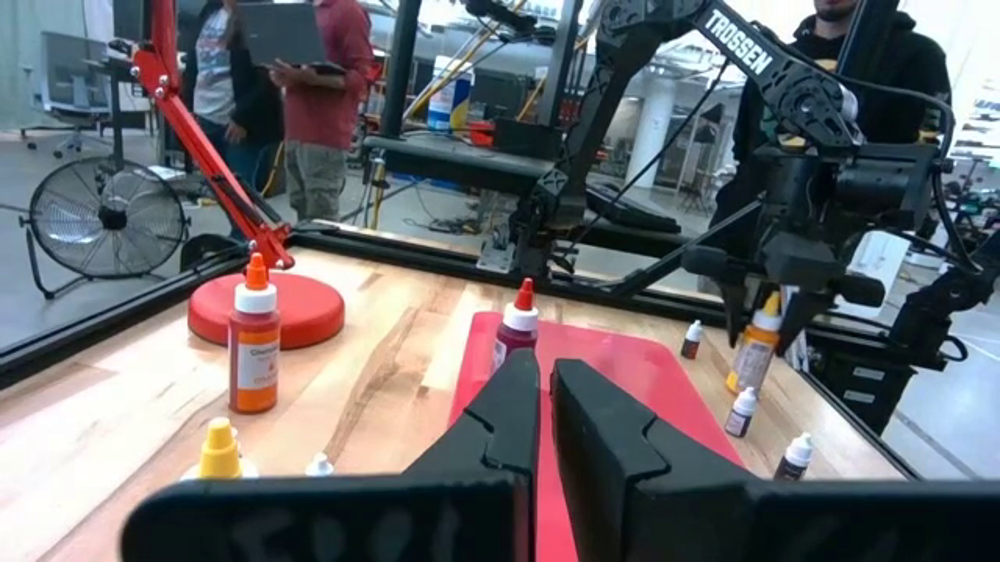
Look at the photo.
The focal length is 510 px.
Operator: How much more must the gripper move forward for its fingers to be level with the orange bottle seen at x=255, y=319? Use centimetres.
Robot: about 23.4 centimetres
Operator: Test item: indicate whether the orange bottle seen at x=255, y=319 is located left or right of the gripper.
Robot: left
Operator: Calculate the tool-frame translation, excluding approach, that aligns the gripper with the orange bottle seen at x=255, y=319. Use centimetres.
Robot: 18.9 centimetres to the left and 9.0 centimetres down
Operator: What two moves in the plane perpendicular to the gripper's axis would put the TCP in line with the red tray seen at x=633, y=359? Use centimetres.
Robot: 12.3 centimetres to the right and 19.6 centimetres down
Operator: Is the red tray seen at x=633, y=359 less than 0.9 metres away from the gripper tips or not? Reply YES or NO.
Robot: YES
